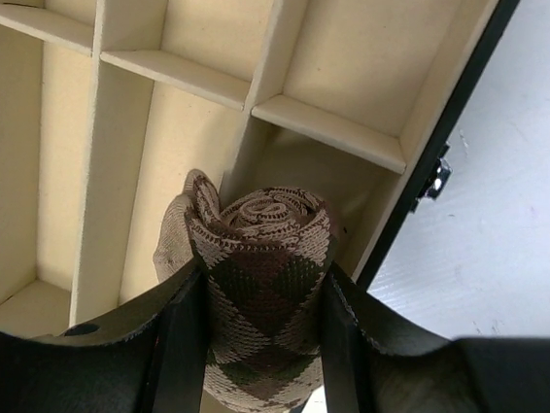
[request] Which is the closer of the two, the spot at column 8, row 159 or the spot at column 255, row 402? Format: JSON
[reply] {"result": "spot at column 255, row 402"}
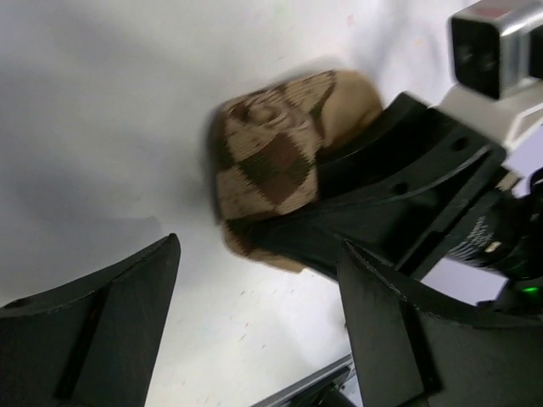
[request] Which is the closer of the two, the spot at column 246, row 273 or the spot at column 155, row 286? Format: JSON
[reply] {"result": "spot at column 155, row 286"}
